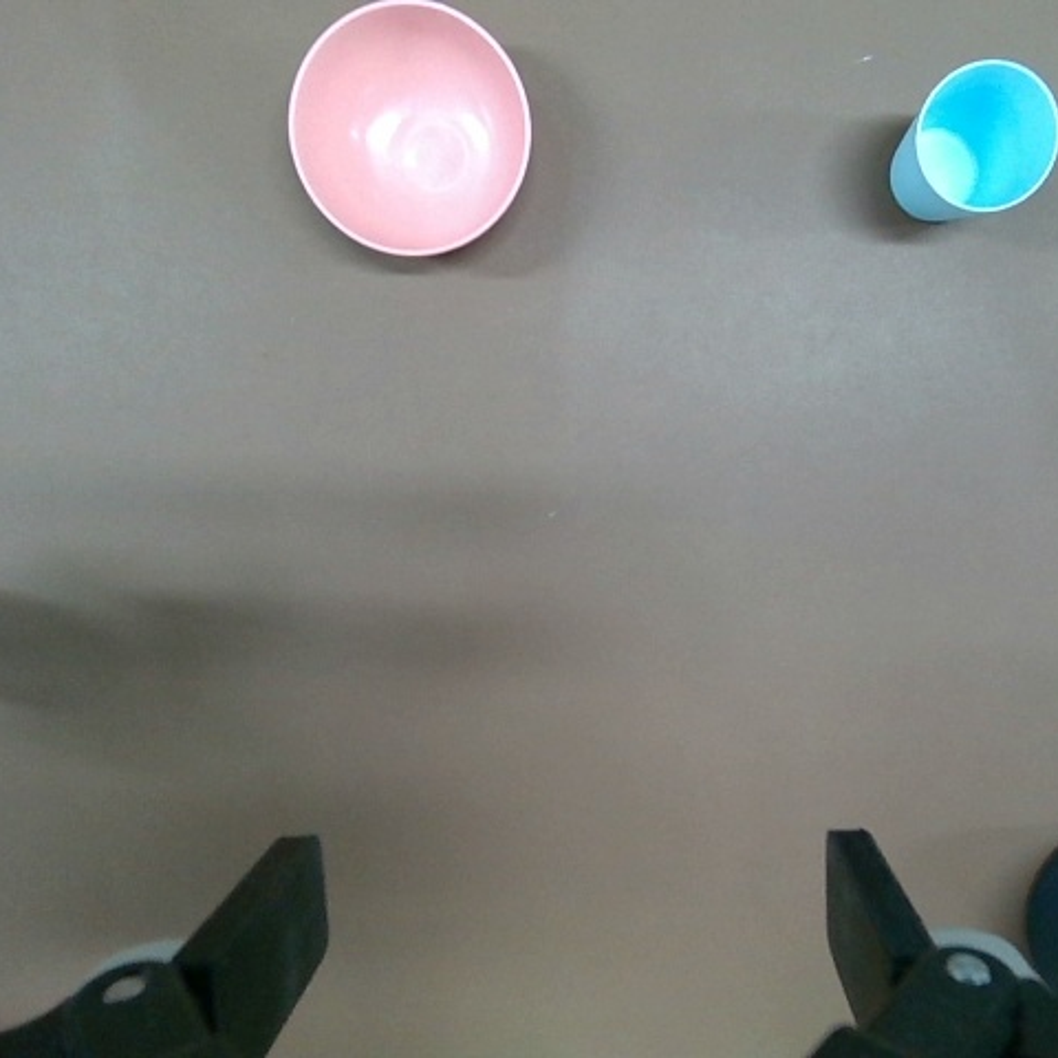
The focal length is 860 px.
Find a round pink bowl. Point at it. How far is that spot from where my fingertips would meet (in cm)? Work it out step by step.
Where the fingertips would meet: pixel (579, 843), depth ~ 16.4 cm
Round pink bowl: pixel (406, 111), depth ~ 50.7 cm
Ahead = object depth - fingertip depth = 50.7 - 16.4 = 34.3 cm
Right of the fingertips ~ -12.6 cm
Down from the fingertips ~ -31.2 cm
Straight-line distance = sqrt(ahead**2 + right**2 + down**2) = sqrt(34.3**2 + (-12.6)**2 + (-31.2)**2) = 48.0 cm
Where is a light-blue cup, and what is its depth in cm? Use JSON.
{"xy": [979, 144], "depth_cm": 51.3}
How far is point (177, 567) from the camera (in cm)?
57.1
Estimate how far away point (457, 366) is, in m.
0.55
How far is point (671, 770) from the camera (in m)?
0.59
